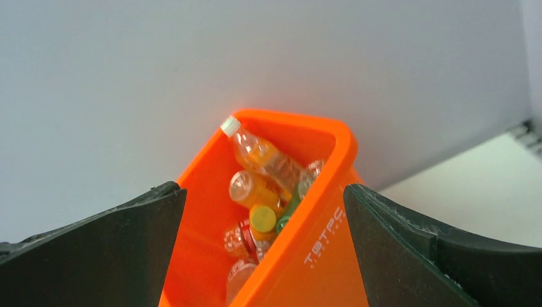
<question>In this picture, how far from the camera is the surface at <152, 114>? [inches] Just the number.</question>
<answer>20.2</answer>
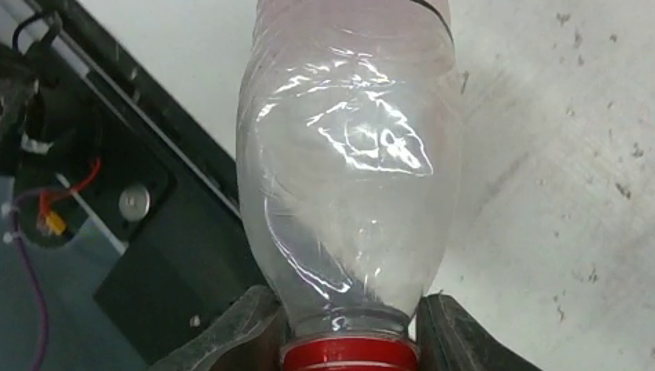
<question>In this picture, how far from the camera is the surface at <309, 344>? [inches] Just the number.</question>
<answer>4.7</answer>
